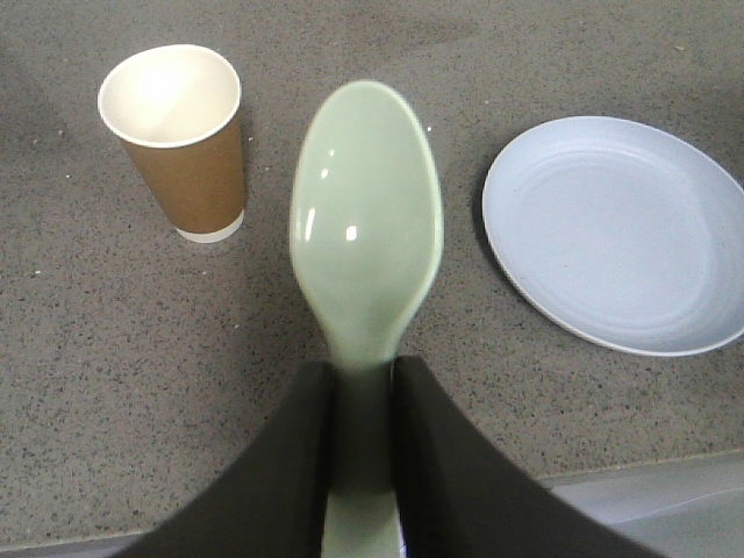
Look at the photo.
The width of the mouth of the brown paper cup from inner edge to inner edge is 8.2 centimeters.
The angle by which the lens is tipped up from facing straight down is 29 degrees.
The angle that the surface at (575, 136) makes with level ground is 39 degrees.
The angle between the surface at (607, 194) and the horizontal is 2 degrees.
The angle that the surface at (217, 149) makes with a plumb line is 6 degrees.
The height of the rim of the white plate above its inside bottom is 2.3 centimeters.
